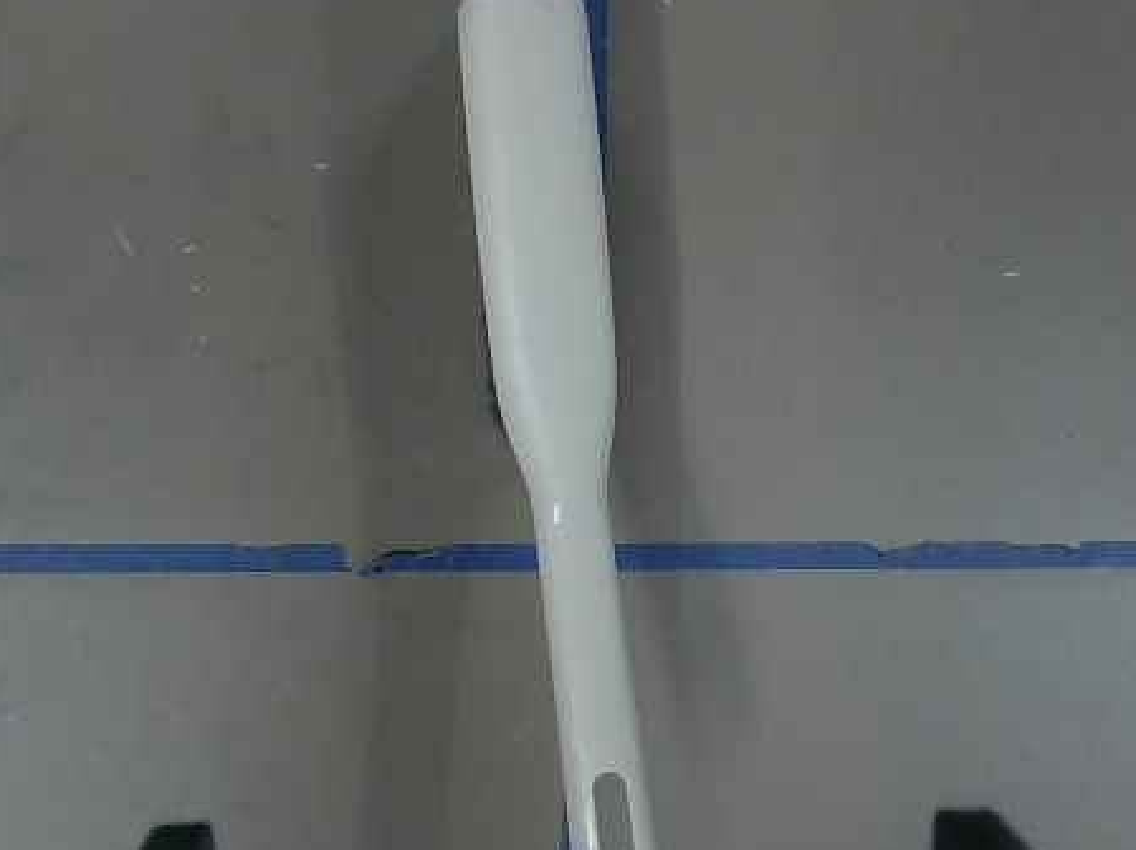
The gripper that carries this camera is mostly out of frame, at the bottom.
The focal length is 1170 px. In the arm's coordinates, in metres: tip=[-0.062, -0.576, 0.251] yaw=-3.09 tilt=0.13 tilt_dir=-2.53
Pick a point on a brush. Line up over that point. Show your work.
Brush: pixel (547, 314)
Spot straight below the gripper: (443, 562)
Gap right in the picture ≈ 0.030 m
Gap up in the picture ≈ 0.083 m
Picture right, in the arm's axes = (cos(yaw), sin(yaw)) = (cos(-3.09), sin(-3.09)) = (-0.999, -0.052)
Picture up, in the arm's axes = (-sin(yaw), cos(yaw)) = (0.052, -0.999)
Move = gap right × picture right + gap up × picture up = 0.030 × (-0.999, -0.052) + 0.083 × (0.052, -0.999) = (-0.026, -0.084) m
Target = tip + move = (-0.062, -0.576) + (-0.026, -0.084) = (-0.088, -0.660) m
Distance to move = √((-0.026)² + (-0.084)²) = 0.088 m
Lined up before moving (within 0.02 m)? 0.088 ≥ 0.02, so no
